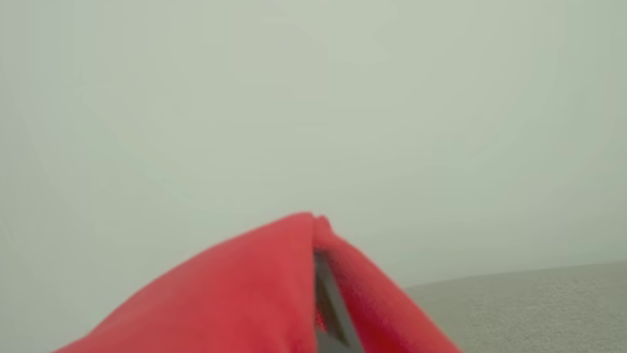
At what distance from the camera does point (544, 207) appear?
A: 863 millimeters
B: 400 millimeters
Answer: A
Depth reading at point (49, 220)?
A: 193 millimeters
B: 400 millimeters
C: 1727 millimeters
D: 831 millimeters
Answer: D
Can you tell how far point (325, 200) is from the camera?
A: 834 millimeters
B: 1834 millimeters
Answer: A
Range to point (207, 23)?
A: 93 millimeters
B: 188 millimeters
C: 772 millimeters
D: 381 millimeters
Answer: C
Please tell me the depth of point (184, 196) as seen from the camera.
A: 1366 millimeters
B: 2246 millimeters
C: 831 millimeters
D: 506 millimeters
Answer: C
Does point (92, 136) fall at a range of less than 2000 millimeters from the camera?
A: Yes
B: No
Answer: A
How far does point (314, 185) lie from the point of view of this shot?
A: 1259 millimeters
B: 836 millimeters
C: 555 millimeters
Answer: B
